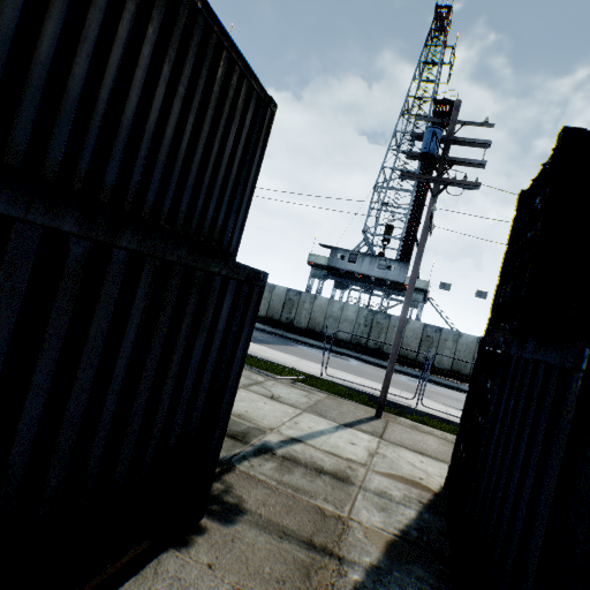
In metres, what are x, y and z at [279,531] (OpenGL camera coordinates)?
(-0.18, -2.88, -4.56)

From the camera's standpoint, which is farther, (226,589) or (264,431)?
(264,431)

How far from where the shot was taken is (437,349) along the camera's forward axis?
2578cm

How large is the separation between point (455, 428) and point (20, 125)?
1300cm

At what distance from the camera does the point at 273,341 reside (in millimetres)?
23179

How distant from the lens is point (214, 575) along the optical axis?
368cm

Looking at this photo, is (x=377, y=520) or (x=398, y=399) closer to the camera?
(x=377, y=520)

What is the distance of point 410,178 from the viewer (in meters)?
11.3

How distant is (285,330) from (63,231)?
91.3 ft

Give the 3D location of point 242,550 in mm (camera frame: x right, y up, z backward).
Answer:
(-561, -2780, -4104)

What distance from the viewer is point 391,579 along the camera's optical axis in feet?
13.7

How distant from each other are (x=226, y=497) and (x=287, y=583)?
4.97ft

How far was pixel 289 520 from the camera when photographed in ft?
15.9

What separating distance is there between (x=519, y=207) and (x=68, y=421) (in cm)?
796

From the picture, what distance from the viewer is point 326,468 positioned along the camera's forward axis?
662 cm

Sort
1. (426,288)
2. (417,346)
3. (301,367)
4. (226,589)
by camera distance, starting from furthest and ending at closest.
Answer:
(426,288) → (417,346) → (301,367) → (226,589)

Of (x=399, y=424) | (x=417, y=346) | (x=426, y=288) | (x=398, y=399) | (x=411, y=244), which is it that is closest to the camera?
(x=399, y=424)

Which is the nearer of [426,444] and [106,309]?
[106,309]

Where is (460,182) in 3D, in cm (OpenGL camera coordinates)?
(490, 332, -1057)

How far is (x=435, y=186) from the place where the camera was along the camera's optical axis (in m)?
10.9

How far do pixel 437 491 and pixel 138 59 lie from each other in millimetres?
7987

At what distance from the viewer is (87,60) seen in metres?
3.44

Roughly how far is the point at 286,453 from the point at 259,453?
542 mm
